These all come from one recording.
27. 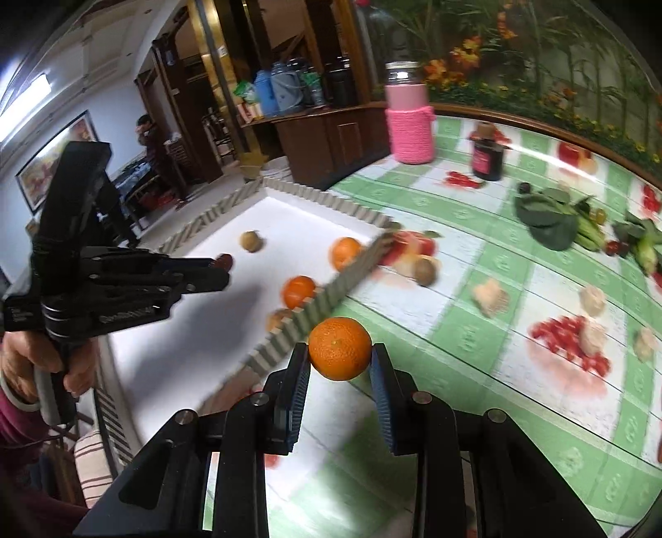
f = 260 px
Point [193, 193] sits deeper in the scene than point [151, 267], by 281 cm.
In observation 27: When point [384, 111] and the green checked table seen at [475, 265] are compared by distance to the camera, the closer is the green checked table seen at [475, 265].
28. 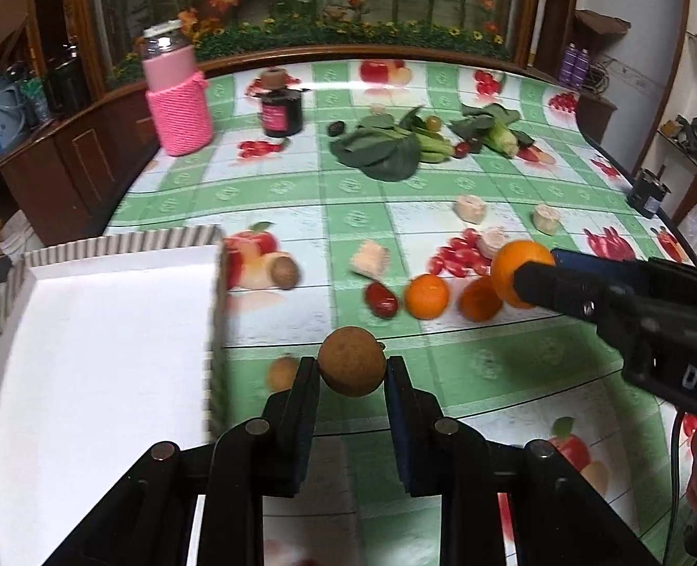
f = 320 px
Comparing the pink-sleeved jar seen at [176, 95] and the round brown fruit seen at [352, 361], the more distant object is the pink-sleeved jar.
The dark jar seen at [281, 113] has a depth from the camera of 36 cm.
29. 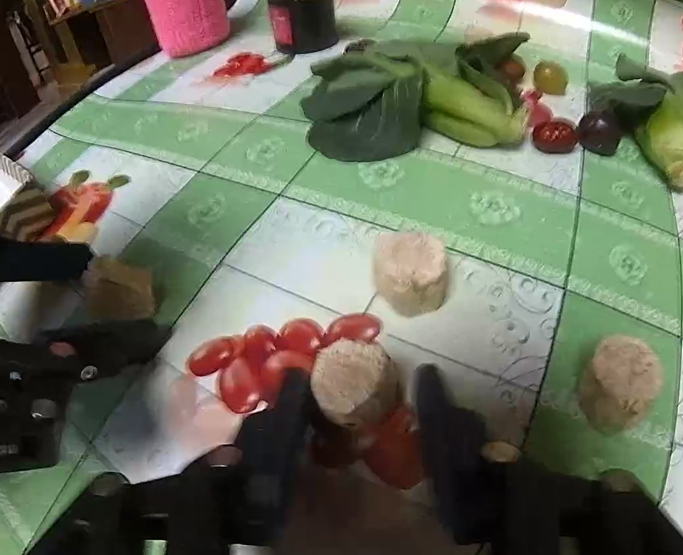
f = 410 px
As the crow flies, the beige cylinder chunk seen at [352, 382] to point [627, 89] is 23 cm.
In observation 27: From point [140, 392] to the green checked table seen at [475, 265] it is 36 cm.
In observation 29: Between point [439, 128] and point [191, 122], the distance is 17 cm.
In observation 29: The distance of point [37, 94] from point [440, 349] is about 425 cm.
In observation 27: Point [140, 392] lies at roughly 18 cm from the camera.
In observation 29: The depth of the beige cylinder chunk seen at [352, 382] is 11 cm.
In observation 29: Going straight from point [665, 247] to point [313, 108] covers 21 cm.
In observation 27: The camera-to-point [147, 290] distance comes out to 12 cm.
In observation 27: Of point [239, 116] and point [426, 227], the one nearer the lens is point [426, 227].
